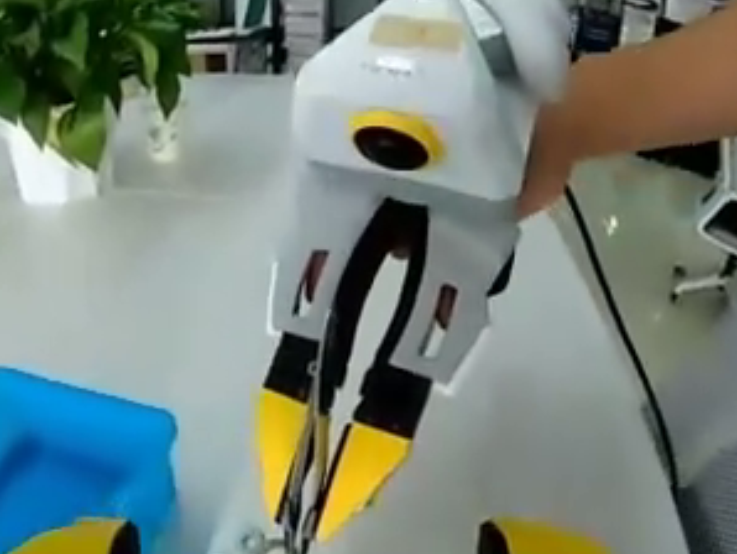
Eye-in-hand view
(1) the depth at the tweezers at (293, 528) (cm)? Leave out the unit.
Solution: 17.6
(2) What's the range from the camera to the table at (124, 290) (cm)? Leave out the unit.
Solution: 41.0
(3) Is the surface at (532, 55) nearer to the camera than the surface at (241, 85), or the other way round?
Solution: surface at (532, 55)
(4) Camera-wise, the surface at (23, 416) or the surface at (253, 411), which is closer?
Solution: surface at (23, 416)
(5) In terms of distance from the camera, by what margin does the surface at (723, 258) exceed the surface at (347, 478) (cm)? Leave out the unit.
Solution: 255.5
